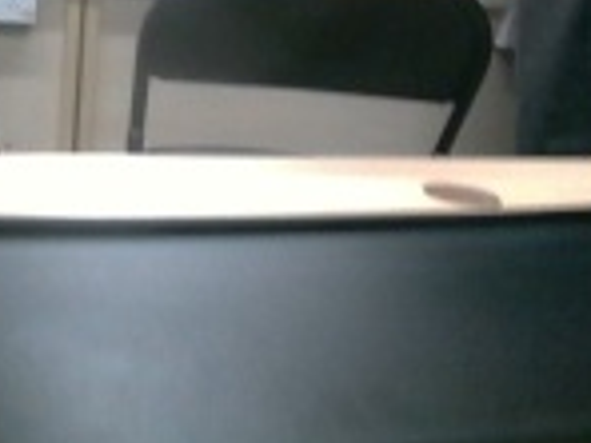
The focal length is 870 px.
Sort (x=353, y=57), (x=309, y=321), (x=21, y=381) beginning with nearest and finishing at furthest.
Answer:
1. (x=21, y=381)
2. (x=309, y=321)
3. (x=353, y=57)

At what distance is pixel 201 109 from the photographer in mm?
1722

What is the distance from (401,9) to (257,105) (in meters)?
0.66

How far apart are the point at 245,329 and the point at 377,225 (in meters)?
0.17

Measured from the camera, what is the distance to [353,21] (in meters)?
1.15

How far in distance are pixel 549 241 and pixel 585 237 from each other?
0.04 meters

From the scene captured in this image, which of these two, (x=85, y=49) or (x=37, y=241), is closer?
(x=37, y=241)

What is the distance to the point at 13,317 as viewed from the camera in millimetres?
355

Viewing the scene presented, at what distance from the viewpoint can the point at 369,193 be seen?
0.65 meters

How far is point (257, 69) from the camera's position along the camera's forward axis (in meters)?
1.17

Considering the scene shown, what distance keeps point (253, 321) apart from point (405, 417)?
0.08m

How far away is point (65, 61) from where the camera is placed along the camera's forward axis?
1.60 meters

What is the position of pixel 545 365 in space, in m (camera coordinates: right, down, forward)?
(0.103, 0.060, 0.395)

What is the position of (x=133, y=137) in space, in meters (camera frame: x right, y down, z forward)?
(-0.250, -0.129, 1.318)

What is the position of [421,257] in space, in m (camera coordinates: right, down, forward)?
(0.066, 0.019, 0.498)

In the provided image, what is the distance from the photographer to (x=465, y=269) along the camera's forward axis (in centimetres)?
49.1

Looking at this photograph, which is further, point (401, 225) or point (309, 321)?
point (401, 225)

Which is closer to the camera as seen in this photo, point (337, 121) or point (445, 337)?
point (445, 337)

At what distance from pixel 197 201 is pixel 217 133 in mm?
1188

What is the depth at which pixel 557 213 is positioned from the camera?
23.59 inches

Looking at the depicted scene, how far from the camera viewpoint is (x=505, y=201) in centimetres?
69.4

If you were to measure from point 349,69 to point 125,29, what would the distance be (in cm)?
59.9

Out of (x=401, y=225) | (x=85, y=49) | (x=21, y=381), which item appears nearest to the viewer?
(x=21, y=381)
